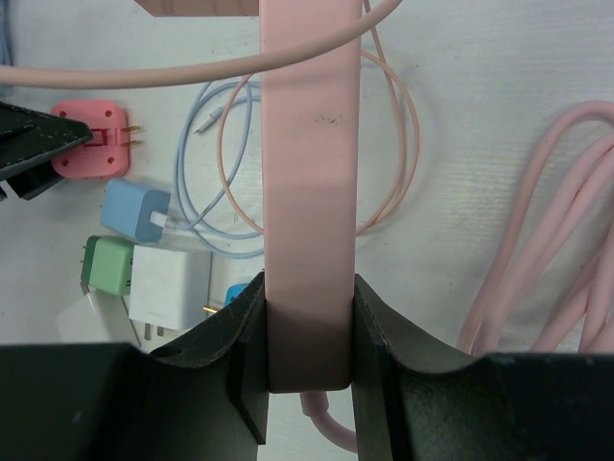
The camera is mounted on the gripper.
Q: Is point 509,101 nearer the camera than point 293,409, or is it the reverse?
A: point 509,101
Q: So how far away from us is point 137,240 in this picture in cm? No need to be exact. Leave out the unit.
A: 29
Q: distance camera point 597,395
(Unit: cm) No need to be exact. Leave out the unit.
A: 3
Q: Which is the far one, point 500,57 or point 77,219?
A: point 77,219
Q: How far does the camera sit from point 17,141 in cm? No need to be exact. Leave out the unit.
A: 27
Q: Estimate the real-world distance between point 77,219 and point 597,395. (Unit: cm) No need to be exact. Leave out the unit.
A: 40
